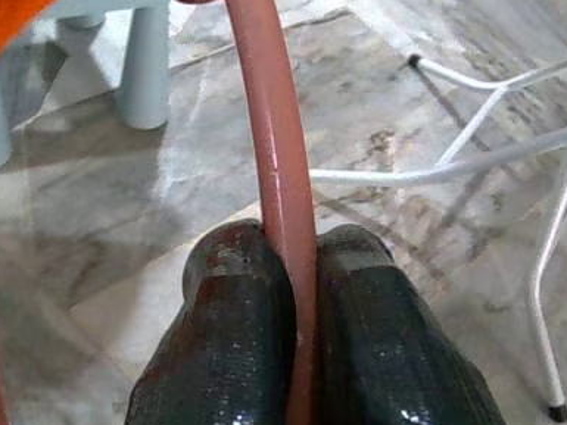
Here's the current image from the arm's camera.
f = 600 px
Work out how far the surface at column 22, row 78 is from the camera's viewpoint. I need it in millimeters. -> 944 mm, roughly.
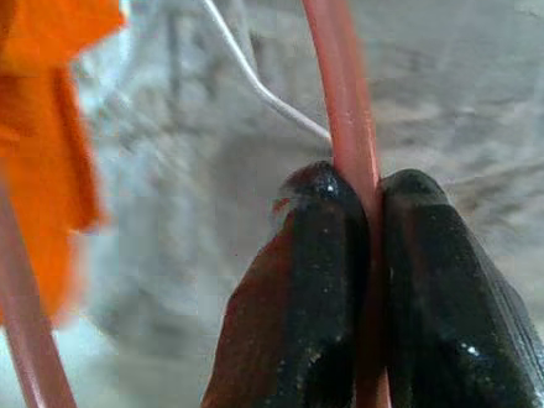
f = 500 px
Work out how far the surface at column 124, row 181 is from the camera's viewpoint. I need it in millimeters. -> 914 mm, roughly.
